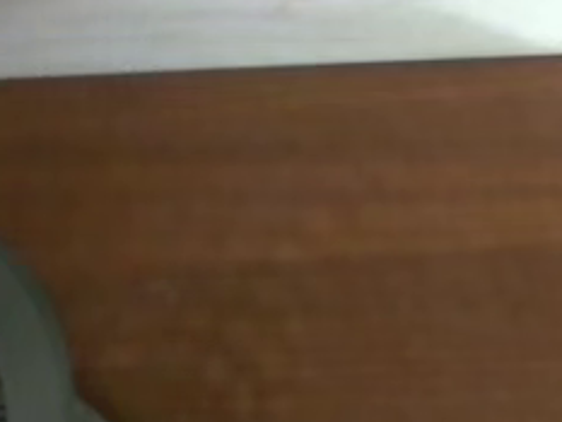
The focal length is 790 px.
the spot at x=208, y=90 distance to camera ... 24 in
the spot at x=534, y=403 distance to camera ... 19 in
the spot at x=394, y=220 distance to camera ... 22 in
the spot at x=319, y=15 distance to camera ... 22 in
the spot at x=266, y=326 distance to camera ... 21 in
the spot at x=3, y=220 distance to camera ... 24 in
